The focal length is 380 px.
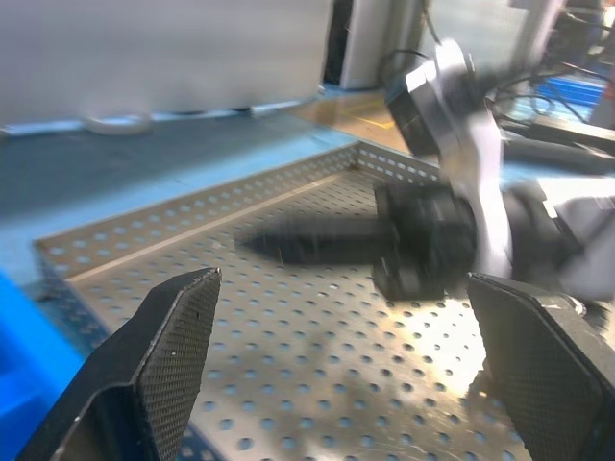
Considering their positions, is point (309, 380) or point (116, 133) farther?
point (116, 133)

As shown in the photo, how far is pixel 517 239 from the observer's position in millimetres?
190

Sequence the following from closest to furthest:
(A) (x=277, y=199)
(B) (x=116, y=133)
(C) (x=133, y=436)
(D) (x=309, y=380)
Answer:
(C) (x=133, y=436) → (D) (x=309, y=380) → (A) (x=277, y=199) → (B) (x=116, y=133)

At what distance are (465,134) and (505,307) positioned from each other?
119mm

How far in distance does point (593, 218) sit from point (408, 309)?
0.130 meters

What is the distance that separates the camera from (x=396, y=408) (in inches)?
8.22

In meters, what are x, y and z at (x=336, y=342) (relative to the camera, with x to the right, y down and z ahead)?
(0.019, 0.070, 0.244)

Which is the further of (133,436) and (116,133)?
(116,133)

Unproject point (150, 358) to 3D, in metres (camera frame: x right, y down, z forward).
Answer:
(-0.027, 0.021, 0.064)

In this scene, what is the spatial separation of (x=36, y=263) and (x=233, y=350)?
0.160m

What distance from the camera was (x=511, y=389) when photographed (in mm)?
83

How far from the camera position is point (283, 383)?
0.214 metres

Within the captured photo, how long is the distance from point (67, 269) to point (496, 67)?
286mm

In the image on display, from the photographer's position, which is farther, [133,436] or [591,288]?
[591,288]

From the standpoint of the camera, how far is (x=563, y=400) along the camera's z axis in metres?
0.066

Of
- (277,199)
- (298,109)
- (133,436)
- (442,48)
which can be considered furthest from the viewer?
(298,109)

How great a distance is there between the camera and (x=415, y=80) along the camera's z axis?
7.09 inches

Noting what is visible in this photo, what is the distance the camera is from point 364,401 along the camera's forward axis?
0.210m

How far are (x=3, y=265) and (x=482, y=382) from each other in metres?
0.328

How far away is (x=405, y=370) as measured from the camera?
0.232m

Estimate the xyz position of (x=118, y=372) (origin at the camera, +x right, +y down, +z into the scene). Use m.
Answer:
(-0.031, 0.022, 0.061)

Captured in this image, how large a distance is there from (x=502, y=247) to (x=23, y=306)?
0.746 ft

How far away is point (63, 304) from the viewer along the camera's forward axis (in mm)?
228
